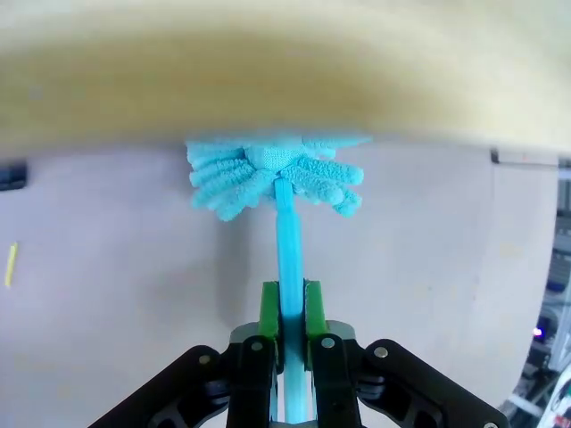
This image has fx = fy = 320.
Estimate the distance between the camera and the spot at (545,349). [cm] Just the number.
107.7
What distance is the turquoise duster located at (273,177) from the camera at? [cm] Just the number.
12.9
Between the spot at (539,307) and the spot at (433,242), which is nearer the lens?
spot at (433,242)
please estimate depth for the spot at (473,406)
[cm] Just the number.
7.3
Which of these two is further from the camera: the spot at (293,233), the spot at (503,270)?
spot at (503,270)
